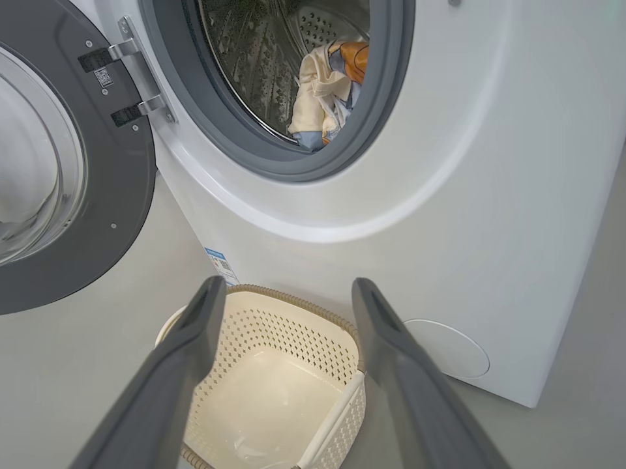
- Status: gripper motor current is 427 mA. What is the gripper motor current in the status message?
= The gripper motor current is 427 mA.
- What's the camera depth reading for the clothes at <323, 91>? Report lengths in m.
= 0.381
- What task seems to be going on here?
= Handling laundry at a washing machine
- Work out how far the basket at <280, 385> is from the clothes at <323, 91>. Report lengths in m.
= 0.433
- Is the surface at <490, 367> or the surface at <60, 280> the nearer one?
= surface at <490, 367>
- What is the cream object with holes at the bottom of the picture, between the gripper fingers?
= A plastic basket
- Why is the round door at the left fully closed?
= It isn't closed; it's wide open.
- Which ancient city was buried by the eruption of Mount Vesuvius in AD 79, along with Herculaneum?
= Pompeii
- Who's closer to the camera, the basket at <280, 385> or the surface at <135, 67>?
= surface at <135, 67>
